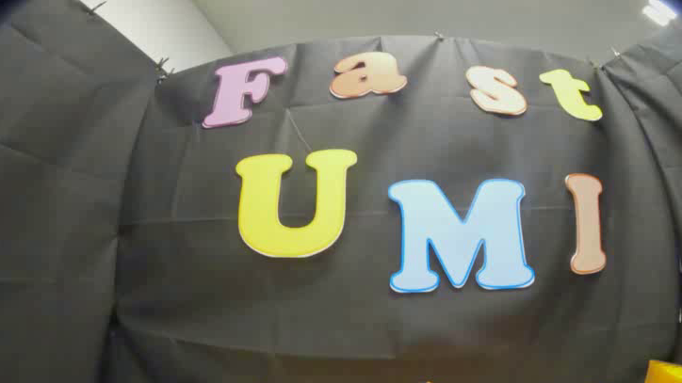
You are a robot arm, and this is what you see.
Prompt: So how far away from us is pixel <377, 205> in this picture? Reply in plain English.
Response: That's 80.0 cm.

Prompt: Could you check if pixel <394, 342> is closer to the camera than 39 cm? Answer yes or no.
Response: No

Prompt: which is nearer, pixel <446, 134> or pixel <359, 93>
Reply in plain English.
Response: Pixel <446, 134> is nearer the lens.

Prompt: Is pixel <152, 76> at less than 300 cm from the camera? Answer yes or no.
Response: Yes

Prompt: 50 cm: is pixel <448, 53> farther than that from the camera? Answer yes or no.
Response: Yes

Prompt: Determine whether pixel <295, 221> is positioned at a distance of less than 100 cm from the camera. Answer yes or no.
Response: Yes

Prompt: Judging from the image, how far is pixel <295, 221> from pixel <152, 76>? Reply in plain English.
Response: Looks like 133.1 cm.

